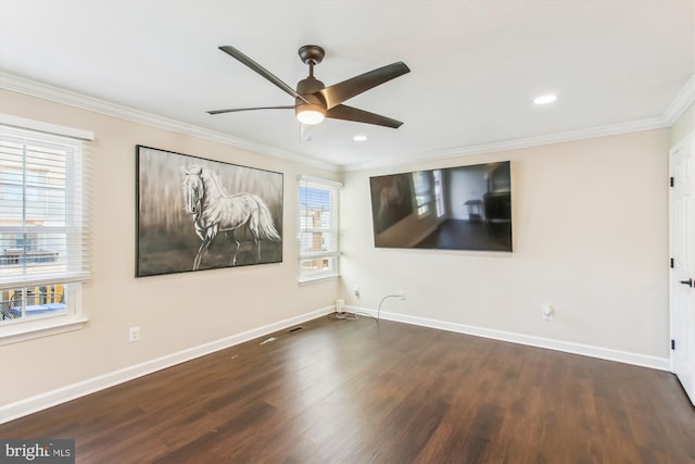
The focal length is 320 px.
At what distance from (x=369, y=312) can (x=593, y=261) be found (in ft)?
9.66

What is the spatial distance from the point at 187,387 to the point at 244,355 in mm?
722

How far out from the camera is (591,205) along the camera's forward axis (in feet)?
11.3

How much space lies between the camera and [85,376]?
2635 millimetres

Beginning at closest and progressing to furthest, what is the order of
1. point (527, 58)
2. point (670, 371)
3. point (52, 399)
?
point (527, 58), point (52, 399), point (670, 371)

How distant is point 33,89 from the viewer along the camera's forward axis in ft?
7.78

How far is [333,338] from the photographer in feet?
13.1

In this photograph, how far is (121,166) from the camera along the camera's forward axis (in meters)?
2.85

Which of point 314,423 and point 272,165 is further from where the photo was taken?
point 272,165

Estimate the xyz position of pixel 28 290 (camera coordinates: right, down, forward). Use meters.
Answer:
(-2.40, 0.44, 2.43)

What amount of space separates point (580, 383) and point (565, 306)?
0.97 meters

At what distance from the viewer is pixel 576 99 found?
2648 mm

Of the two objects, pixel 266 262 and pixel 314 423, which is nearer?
pixel 314 423

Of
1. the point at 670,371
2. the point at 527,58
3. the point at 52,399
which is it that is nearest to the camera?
the point at 527,58

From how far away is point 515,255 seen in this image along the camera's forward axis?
3.88m

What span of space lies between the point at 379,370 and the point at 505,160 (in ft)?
9.30

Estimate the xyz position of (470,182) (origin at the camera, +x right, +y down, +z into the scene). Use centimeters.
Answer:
(154, -62, 402)

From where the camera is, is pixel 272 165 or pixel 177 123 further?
pixel 272 165

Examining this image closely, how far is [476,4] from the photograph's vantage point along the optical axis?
5.08 feet

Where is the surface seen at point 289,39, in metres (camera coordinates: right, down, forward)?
(-0.33, -1.09, 1.83)

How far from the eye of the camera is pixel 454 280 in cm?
431

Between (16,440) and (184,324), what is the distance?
4.52ft

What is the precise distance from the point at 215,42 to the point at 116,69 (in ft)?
2.79
